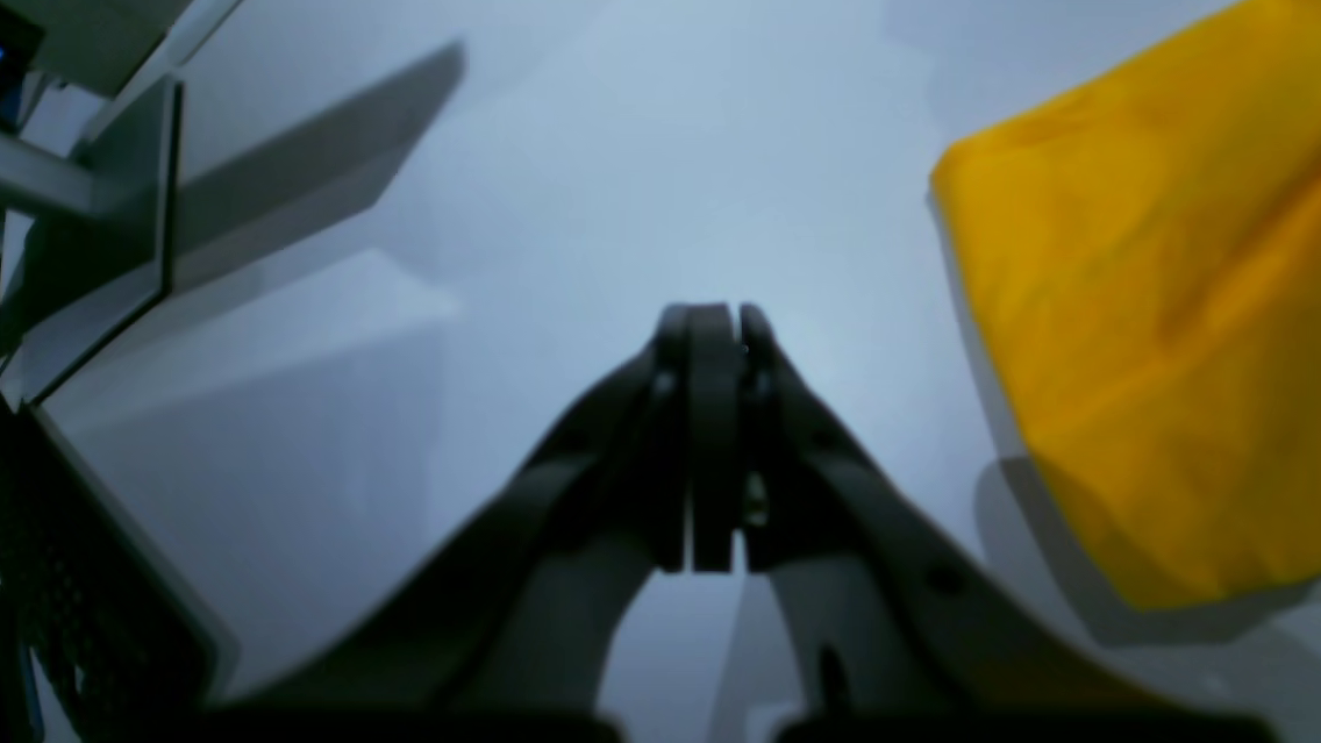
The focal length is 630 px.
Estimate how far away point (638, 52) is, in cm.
31.4
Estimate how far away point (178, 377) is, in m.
0.46
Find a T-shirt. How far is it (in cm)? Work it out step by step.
Pixel: (1207, 300)
Opposite edges: (1186, 29), (1186, 605)
Apparent size = 605 - 29 = 576 px
True size ≈ 16.8 cm
Depth = focal length * true size / apparent size = 630 * 16.8 / 576 = 18.4 cm
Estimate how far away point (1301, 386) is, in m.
0.16
